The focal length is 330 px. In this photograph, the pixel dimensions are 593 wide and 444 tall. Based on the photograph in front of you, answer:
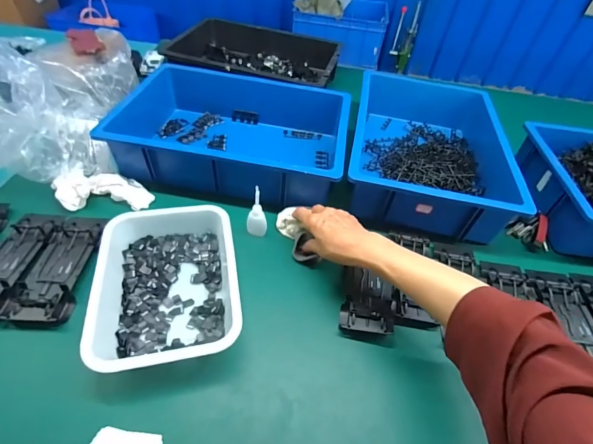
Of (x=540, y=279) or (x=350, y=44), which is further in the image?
(x=350, y=44)

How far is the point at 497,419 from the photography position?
32.5 cm

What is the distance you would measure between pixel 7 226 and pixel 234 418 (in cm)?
49.3

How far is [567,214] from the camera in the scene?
0.61m

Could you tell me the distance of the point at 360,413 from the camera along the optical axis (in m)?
0.43

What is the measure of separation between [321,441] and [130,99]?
677 mm

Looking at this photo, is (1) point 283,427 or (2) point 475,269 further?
(2) point 475,269

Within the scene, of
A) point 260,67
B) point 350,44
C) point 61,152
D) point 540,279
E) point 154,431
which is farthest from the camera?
point 350,44

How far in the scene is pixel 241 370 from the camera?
1.459 ft

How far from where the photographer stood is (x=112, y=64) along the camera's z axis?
693mm

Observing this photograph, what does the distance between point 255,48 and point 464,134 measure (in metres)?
0.69

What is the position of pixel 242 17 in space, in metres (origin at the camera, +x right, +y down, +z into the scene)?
(-0.397, -1.517, 2.476)

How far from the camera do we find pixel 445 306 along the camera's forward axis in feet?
1.26

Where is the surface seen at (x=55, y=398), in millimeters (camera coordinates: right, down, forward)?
(-289, 212, 400)

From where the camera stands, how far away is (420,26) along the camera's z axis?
89.88 inches

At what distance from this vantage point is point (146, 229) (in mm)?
554

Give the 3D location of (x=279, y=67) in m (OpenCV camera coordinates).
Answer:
(-0.054, -0.484, 1.044)

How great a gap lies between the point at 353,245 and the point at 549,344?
229 mm

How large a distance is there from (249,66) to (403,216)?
698 mm

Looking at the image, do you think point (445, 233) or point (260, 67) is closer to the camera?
point (445, 233)

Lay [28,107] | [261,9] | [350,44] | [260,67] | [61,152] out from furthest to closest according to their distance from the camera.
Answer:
1. [261,9]
2. [350,44]
3. [260,67]
4. [61,152]
5. [28,107]

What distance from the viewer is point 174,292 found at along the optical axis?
0.51m

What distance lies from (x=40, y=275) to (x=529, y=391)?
2.025 feet
